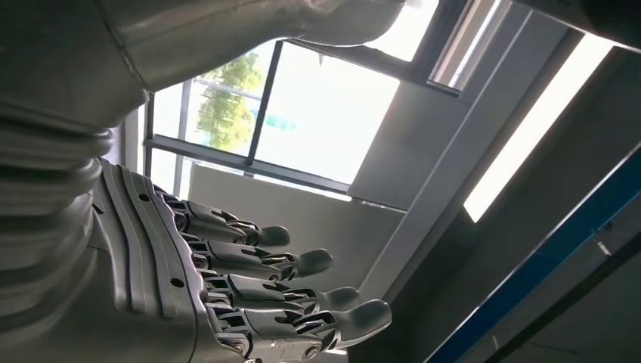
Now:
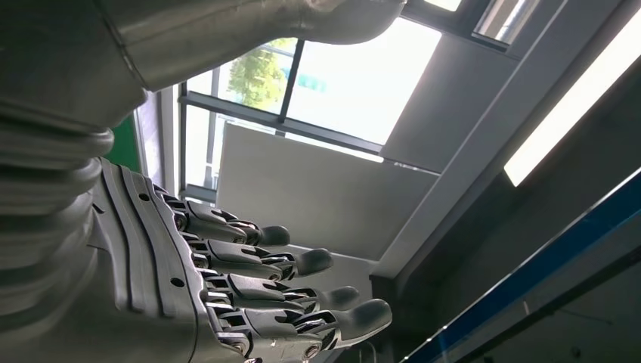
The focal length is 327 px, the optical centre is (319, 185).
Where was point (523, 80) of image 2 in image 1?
[475, 123]
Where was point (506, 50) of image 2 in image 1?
[458, 96]
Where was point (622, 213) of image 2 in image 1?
[569, 245]
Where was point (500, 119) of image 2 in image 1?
[458, 158]
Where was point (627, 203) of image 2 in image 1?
[572, 235]
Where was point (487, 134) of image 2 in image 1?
[447, 173]
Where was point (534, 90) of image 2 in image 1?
[486, 131]
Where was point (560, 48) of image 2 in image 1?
[504, 94]
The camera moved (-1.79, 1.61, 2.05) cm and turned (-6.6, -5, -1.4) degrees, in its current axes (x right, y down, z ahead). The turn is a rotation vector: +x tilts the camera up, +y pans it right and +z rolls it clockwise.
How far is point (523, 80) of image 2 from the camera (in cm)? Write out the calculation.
Match in image 1: (475, 123)
Lens distortion: small
Corrected for the turn = (475, 123) rotated by (6.6, 5, 1.4) degrees = (519, 83)
Disparity in x = 519 - 523 = -4 px, too small to triangulate
Depth: about 206.3 cm
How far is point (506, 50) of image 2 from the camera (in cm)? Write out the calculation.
Match in image 1: (458, 96)
Lens distortion: small
Corrected for the turn = (458, 96) rotated by (6.6, 5, 1.4) degrees = (502, 53)
Disparity in x = 502 - 506 = -4 px, too small to triangulate
Depth: about 202.0 cm
